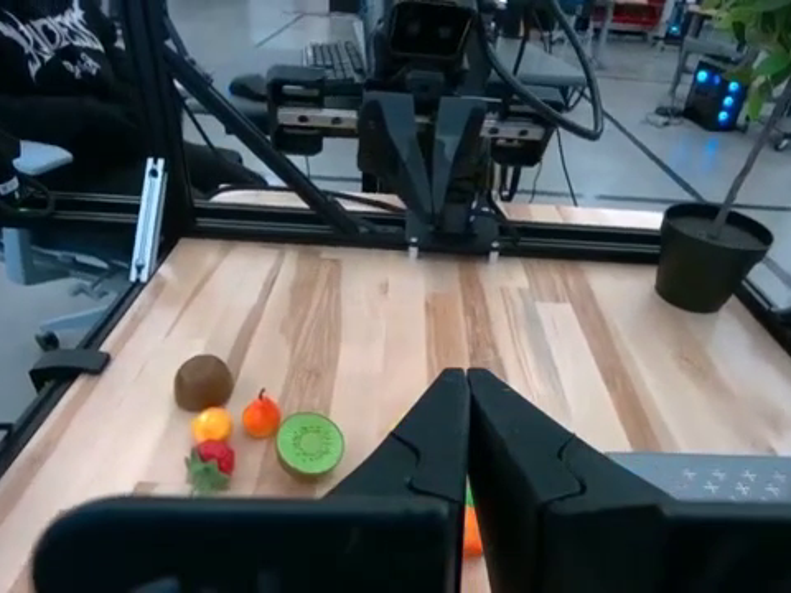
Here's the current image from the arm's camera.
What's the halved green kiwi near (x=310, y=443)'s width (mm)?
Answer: approx. 49 mm
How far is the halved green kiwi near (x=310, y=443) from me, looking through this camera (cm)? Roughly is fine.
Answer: approx. 40 cm
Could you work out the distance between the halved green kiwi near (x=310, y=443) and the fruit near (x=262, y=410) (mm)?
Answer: approx. 60 mm
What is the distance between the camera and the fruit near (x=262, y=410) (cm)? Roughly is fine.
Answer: approx. 43 cm
